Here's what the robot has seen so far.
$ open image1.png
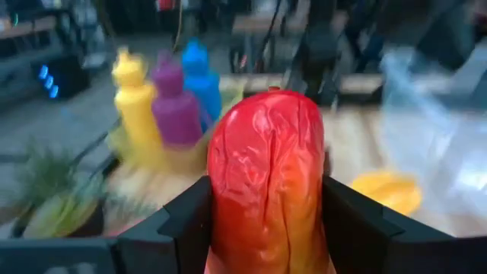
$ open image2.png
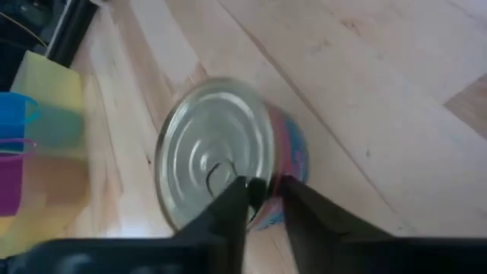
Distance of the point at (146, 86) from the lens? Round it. 0.26 m
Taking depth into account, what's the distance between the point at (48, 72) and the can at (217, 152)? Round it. 0.39 m
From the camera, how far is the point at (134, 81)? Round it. 0.28 m
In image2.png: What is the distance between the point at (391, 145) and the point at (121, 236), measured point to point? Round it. 0.26 m
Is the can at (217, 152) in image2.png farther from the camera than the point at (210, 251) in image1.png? yes
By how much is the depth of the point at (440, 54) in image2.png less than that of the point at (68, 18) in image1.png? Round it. 3.56 m
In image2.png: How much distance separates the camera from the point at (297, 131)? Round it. 0.14 m
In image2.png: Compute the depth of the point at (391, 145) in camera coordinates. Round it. 0.11 m
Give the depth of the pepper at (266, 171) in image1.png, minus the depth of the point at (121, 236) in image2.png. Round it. -0.17 m
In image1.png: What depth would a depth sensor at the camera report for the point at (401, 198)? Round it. 0.30 m
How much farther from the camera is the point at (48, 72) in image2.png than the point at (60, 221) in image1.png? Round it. 0.09 m
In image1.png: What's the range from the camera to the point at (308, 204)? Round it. 0.09 m
